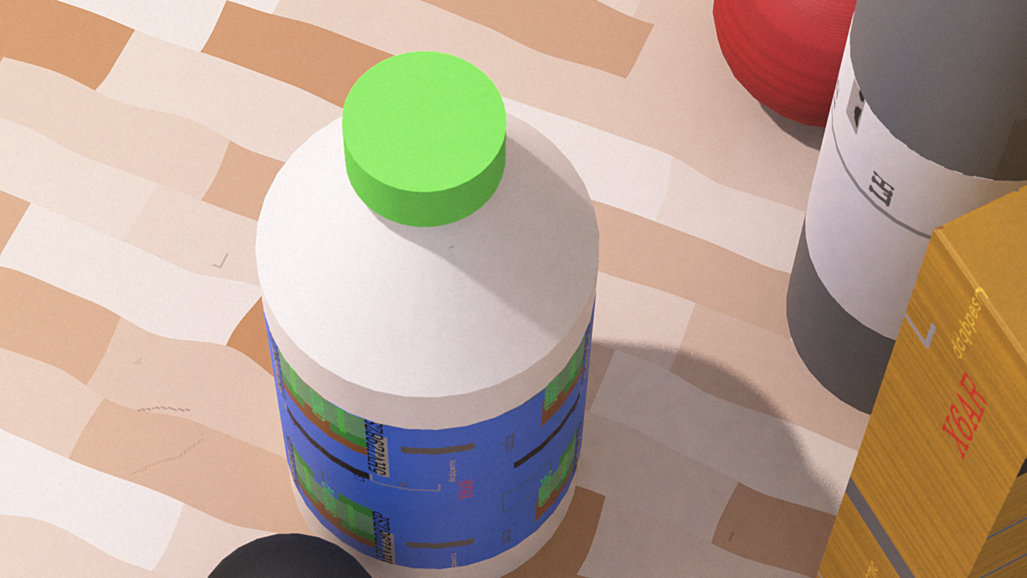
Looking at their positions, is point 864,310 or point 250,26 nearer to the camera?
point 864,310

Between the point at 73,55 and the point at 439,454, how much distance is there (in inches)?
7.50

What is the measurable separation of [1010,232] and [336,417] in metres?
0.149

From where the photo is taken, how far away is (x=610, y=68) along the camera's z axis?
0.642m

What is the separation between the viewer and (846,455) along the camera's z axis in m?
0.593

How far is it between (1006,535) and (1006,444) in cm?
3.9

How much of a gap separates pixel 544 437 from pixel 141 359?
4.90 inches

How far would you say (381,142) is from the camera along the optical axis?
455mm

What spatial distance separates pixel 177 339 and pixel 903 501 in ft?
0.643

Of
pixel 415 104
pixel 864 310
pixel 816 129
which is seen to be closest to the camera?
pixel 415 104

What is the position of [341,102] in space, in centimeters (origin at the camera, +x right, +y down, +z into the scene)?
(-4.3, -4.7, 63.6)

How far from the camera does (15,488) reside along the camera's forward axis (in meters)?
0.586

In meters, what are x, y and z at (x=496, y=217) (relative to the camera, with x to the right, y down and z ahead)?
(-0.003, -0.013, 0.472)

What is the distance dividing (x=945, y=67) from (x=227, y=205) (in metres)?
0.214

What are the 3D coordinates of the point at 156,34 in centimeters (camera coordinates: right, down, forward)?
(-9.1, -6.5, 64.5)

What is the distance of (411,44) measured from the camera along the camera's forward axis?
2.115 feet

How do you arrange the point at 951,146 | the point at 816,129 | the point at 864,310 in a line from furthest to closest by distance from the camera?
1. the point at 816,129
2. the point at 864,310
3. the point at 951,146

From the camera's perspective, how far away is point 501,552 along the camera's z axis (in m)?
0.564

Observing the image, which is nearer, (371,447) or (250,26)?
(371,447)

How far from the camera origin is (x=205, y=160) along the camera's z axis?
628mm

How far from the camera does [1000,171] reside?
0.492 meters

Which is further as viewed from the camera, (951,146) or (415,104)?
(951,146)

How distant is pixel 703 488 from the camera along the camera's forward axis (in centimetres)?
58.9
